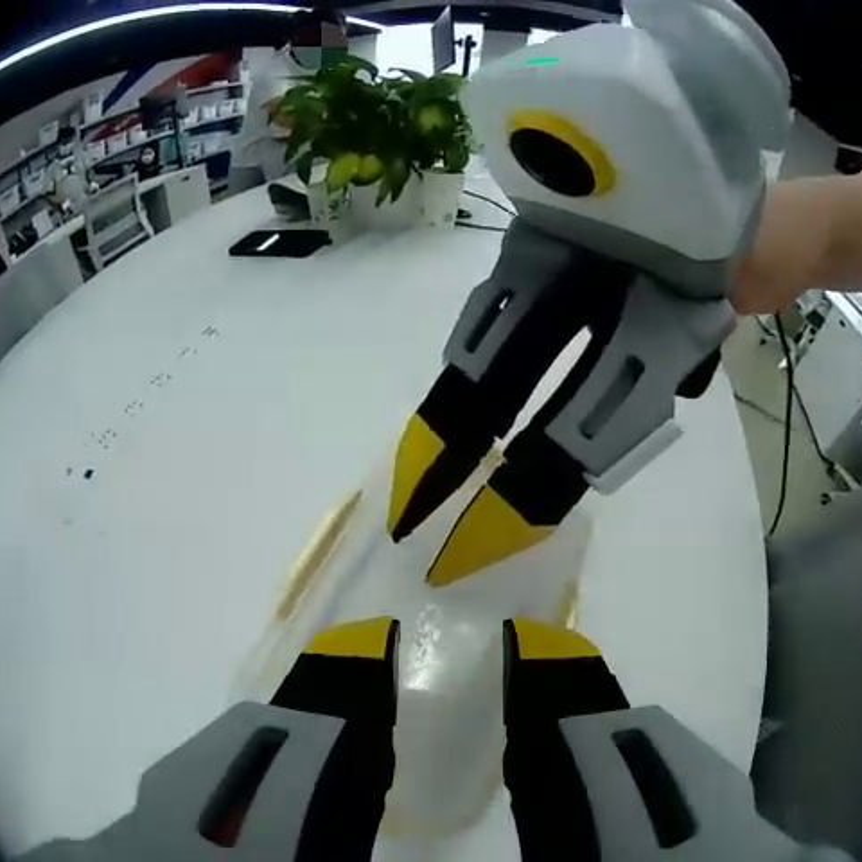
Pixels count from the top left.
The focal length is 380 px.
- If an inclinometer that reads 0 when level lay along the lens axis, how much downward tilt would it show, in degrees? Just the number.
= 49
